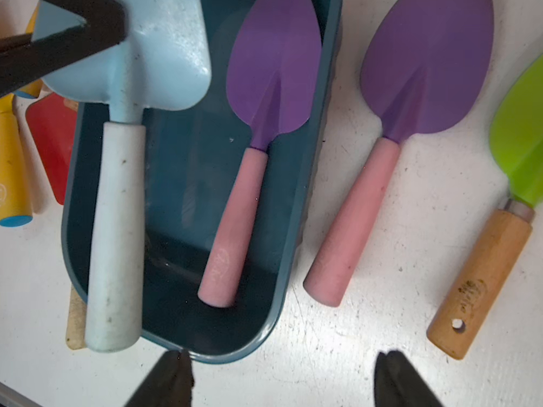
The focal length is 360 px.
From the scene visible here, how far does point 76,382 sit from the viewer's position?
1.174ft

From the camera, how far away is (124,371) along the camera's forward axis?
33.6 centimetres

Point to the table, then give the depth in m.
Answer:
(349, 402), 0.263 m

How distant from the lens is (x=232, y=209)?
262 millimetres

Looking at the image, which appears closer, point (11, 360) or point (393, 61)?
point (393, 61)

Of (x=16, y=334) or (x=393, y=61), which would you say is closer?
(x=393, y=61)

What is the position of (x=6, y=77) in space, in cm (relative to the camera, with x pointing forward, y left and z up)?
(14.7, 10.6, 4.8)

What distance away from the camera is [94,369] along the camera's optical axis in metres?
0.349

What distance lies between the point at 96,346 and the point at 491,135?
24.3 cm

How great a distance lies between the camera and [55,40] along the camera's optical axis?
0.516ft

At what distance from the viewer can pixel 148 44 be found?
17.5cm

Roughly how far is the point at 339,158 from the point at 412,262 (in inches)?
3.18

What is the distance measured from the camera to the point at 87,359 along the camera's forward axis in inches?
13.83

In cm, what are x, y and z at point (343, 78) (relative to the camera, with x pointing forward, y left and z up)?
(24.5, -5.1, 8.2)

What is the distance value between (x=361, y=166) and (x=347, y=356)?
0.124 m

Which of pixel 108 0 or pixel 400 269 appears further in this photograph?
pixel 400 269

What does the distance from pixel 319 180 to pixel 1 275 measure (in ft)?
1.122

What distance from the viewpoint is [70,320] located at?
0.299 metres
